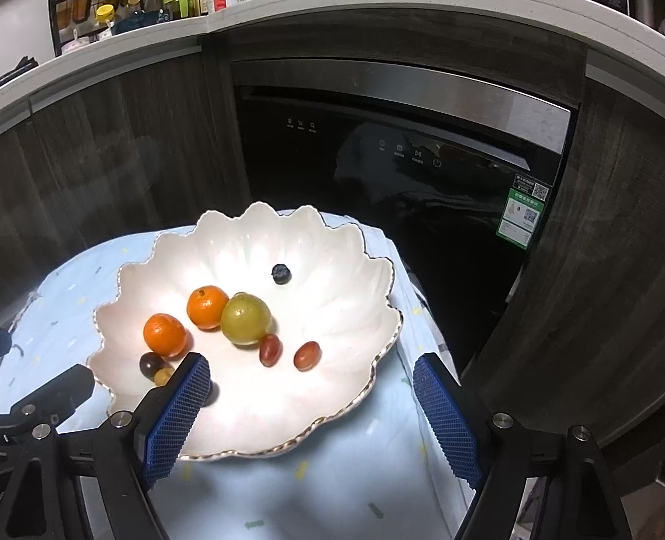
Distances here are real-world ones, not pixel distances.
The distance separating pixel (223, 287) and pixel (93, 294) is roughly 20.6 cm.
Pixel (223, 287) lies at roughly 34.1 cm from the camera.
Pixel (440, 106) sits 30.0 cm from the camera.
Subtracting the depth of pixel (423, 29) from that of pixel (448, 123) gives 6.0 cm.
Pixel (453, 121) sits 30.5 cm from the camera.
The depth of pixel (484, 422) is 7.3 cm.
The segment joining pixel (453, 121) and pixel (440, 106) has a length of 2.2 cm.
